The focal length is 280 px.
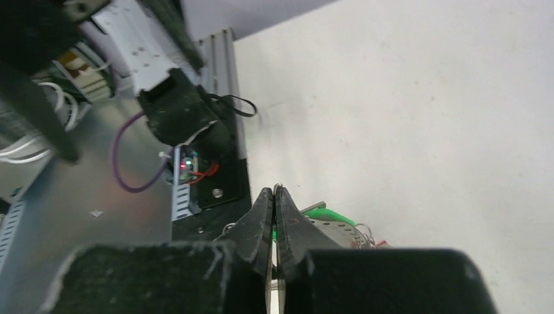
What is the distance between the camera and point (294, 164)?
0.394 m

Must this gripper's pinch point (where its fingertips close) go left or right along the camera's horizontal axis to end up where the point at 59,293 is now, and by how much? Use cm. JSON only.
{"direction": "left", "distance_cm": 2.2}

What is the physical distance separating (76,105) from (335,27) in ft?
1.826

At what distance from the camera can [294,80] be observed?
47.5cm

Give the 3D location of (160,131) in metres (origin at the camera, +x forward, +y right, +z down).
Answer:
(0.328, -0.137, -0.032)

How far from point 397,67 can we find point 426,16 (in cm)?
11.8

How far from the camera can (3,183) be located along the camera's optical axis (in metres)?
0.554

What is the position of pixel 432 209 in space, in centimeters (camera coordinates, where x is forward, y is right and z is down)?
(30.9, 17.1, 5.5)

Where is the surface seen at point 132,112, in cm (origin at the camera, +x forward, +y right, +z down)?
(57.3, -29.5, -9.6)

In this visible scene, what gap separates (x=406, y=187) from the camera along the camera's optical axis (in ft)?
1.081

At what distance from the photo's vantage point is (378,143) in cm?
36.8

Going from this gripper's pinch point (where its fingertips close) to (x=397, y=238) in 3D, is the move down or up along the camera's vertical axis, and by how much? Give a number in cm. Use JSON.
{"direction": "down", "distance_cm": 6.8}

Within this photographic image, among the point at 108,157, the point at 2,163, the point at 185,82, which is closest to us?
the point at 185,82

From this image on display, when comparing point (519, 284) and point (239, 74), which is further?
point (239, 74)

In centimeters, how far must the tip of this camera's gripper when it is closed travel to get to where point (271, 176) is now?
24.7

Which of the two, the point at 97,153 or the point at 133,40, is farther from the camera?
the point at 97,153

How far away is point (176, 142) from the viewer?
0.348m

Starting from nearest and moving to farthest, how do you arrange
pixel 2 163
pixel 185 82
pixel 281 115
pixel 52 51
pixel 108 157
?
pixel 52 51, pixel 185 82, pixel 281 115, pixel 108 157, pixel 2 163

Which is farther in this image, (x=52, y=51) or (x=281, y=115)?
(x=281, y=115)

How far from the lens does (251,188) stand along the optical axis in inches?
15.60

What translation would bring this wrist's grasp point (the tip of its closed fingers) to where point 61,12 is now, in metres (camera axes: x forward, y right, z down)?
(0.008, -0.121, -0.101)

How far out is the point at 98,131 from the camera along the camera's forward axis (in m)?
0.576

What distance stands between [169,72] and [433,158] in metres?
0.335

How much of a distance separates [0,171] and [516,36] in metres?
0.926

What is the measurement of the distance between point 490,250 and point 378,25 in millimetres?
381

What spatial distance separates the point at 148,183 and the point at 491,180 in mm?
473

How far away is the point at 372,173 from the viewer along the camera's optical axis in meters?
0.352
